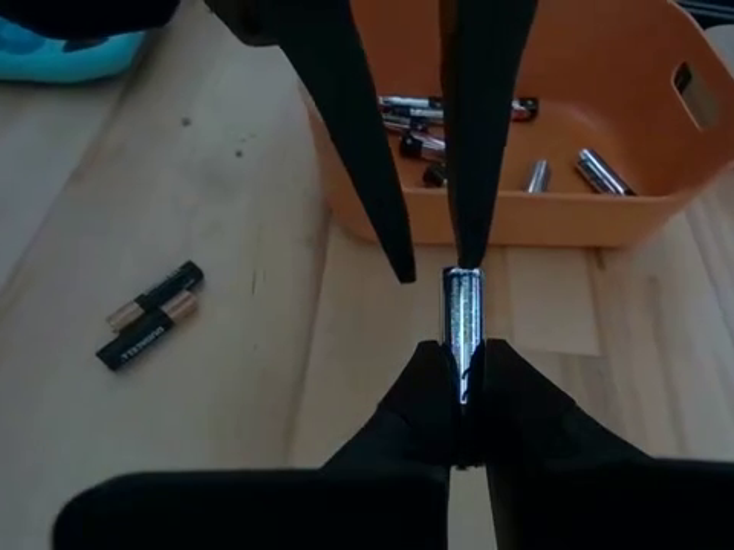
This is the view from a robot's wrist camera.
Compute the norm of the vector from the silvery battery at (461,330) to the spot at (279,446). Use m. 0.119 m
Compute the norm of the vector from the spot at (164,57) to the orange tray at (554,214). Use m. 0.269 m
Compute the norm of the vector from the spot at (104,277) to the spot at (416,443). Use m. 0.215 m
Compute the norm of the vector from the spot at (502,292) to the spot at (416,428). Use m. 0.186 m
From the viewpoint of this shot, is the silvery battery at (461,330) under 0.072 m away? no
